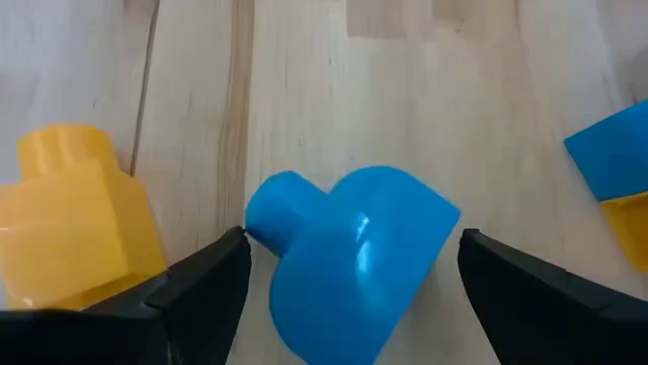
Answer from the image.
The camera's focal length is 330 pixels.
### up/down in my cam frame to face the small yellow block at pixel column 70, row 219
Up

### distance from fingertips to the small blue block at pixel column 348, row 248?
2.2 cm

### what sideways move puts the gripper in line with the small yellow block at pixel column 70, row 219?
Left: 8.3 cm

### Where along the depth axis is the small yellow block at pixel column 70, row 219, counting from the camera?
9.2 cm

